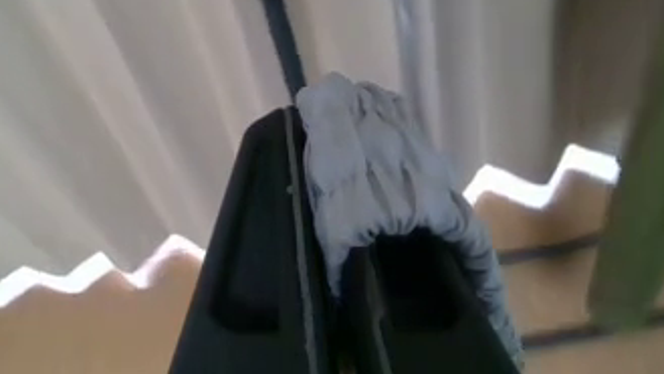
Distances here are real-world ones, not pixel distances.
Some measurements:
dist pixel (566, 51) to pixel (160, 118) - 25.2 inches
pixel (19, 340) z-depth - 52.6 inches
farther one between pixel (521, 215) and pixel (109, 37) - pixel (521, 215)
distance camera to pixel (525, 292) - 47.5 inches
